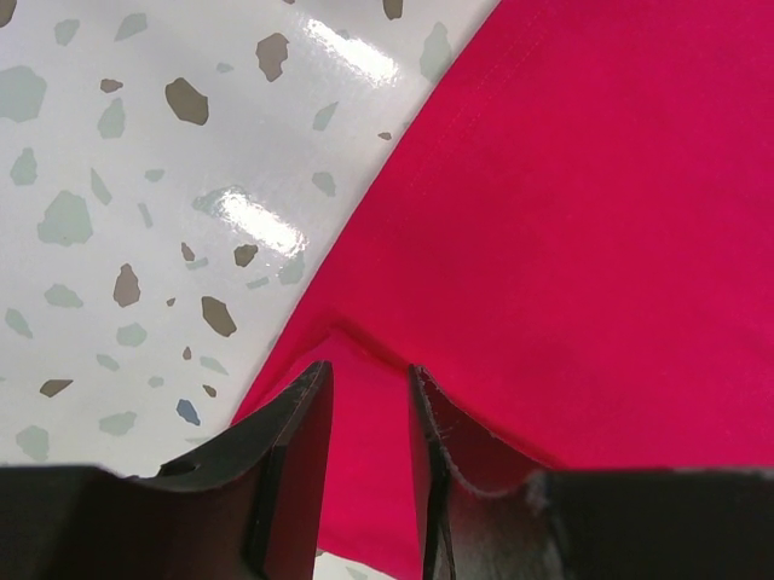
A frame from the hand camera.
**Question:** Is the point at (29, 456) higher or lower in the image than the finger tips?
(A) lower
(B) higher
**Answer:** A

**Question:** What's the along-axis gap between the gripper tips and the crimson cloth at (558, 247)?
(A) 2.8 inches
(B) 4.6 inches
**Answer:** A

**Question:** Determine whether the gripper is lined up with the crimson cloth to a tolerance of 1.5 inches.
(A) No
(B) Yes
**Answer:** A

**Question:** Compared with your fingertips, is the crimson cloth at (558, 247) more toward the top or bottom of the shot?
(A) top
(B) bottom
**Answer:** A

